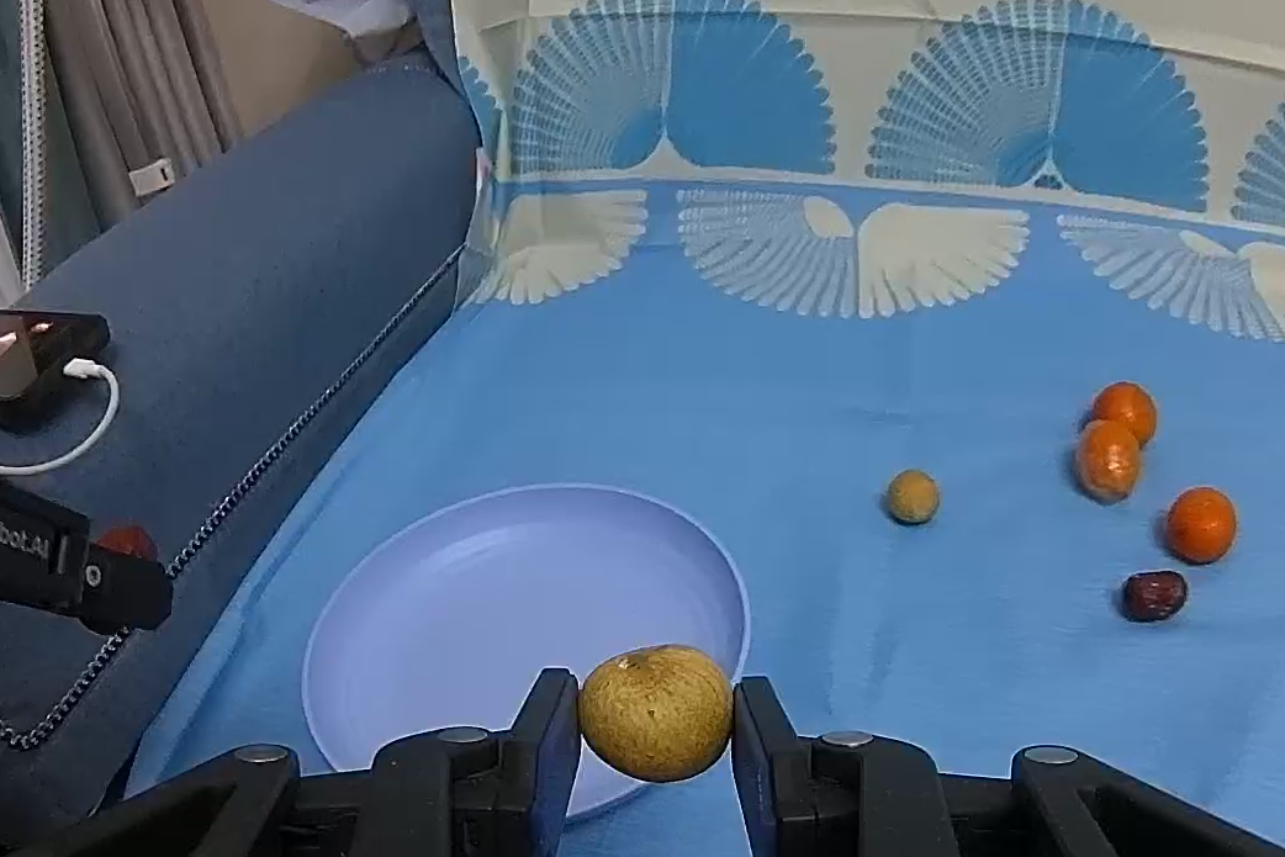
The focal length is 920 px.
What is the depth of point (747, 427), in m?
0.532
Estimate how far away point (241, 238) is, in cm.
51.3
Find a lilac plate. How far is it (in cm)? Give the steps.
Pixel: (503, 586)
Edges: (305, 658), (730, 560)
Size in the image = √((730 − 305)² + (658 − 560)²) = 436 px
Actual size ≈ 20.0 cm
Depth = focal length × actual size / size in the image = 920 × 20.0 / 436 = 42.2 cm
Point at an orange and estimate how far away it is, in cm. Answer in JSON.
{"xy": [1202, 524], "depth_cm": 38.5}
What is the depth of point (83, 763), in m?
0.338
